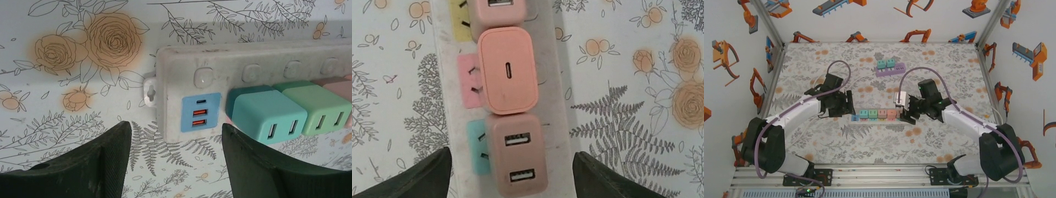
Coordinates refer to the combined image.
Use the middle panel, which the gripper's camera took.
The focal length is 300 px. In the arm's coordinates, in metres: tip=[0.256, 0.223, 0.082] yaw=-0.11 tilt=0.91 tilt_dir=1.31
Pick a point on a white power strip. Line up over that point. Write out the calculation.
White power strip: at (559, 113)
Spot straight below the gripper: (511, 157)
Error right in the picture ≈ 0.039 m
Error up in the picture ≈ 0.024 m
Picture right, in the arm's axes = (cos(yaw), sin(yaw)) = (cos(-0.11), sin(-0.11)) = (0.994, -0.110)
Picture up, in the arm's axes = (-sin(yaw), cos(yaw)) = (0.110, 0.994)
Move = error right * picture right + error up * picture up = 0.039 * (0.994, -0.110) + 0.024 * (0.110, 0.994) = (0.041, 0.020) m
Target = tip + move = (0.256, 0.223) + (0.041, 0.020) = (0.297, 0.243) m
Length of the move = sqrt(0.041^2 + 0.020^2) = 0.046 m
Lined up to begin with (within 0.02 m)? 0.046 >= 0.02, so no
